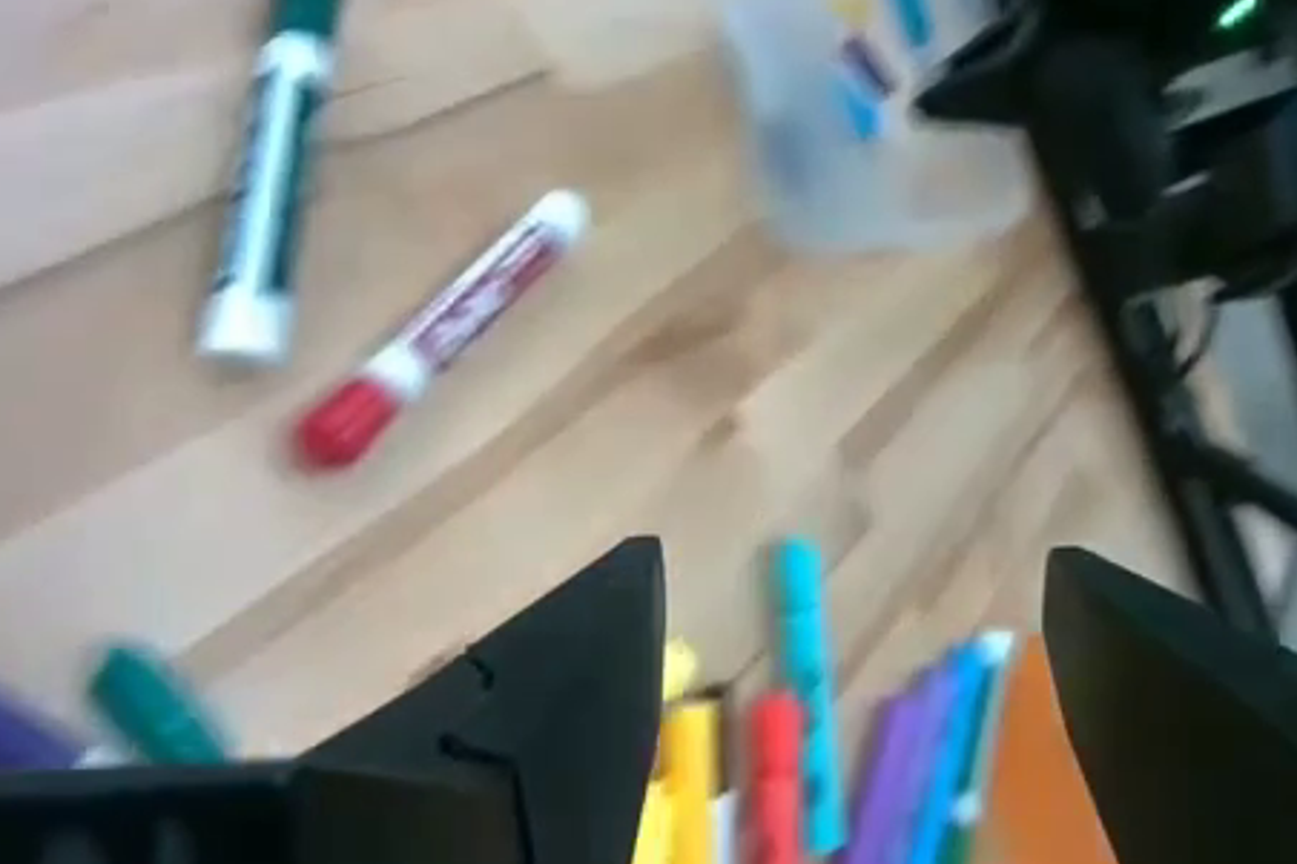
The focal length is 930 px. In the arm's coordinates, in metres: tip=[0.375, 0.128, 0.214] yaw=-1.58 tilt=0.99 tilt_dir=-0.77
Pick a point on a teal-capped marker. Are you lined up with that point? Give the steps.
Teal-capped marker: pixel (147, 701)
Where the gripper would land if lowered vertically: (269, 657)
Gap right in the picture ~ -0.027 m
Gap up in the picture ~ -0.011 m
Picture right, in the arm's axes = (cos(yaw), sin(yaw)) = (cos(-1.58), sin(-1.58)) = (-0.009, -1.000)
Picture up, in the arm's axes = (-sin(yaw), cos(yaw)) = (1.000, -0.009)
Move = gap right * picture right + gap up * picture up = -0.027 * (-0.009, -1.000) + (-0.011) * (1.000, -0.009) = (-0.011, 0.027) m
Goal = tip + move = (0.375, 0.128) + (-0.011, 0.027) = (0.364, 0.155) m
Length of the move = sqrt((-0.011)**2 + 0.027**2) = 0.029 m
Lined up (within 0.02 m)? 0.029 >= 0.02, so no
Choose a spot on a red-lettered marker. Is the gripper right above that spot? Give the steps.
Red-lettered marker: pixel (337, 429)
Where the gripper would land if lowered vertically: (269, 657)
Gap right in the picture ~ 0.002 m
Gap up in the picture ~ 0.060 m
Picture right, in the arm's axes = (cos(yaw), sin(yaw)) = (cos(-1.58), sin(-1.58)) = (-0.009, -1.000)
Picture up, in the arm's axes = (-sin(yaw), cos(yaw)) = (1.000, -0.009)
Move = gap right * picture right + gap up * picture up = 0.002 * (-0.009, -1.000) + 0.060 * (1.000, -0.009) = (0.060, -0.003) m
Goal = tip + move = (0.375, 0.128) + (0.060, -0.003) = (0.435, 0.125) m
Length of the move = sqrt(0.060**2 + (-0.003)**2) = 0.060 m
Lined up (within 0.02 m)? 0.060 >= 0.02, so no
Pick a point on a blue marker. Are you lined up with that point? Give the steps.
Blue marker: pixel (796, 555)
Where the gripper would land if lowered vertically: (269, 657)
Gap right in the picture ~ 0.188 m
Gap up in the picture ~ 0.048 m
Picture right, in the arm's axes = (cos(yaw), sin(yaw)) = (cos(-1.58), sin(-1.58)) = (-0.009, -1.000)
Picture up, in the arm's axes = (-sin(yaw), cos(yaw)) = (1.000, -0.009)
Move = gap right * picture right + gap up * picture up = 0.188 * (-0.009, -1.000) + 0.048 * (1.000, -0.009) = (0.046, -0.188) m
Goal = tip + move = (0.375, 0.128) + (0.046, -0.188) = (0.421, -0.060) m
Length of the move = sqrt(0.046**2 + (-0.188)**2) = 0.194 m
Lined up (within 0.02 m)? 0.194 >= 0.02, so no
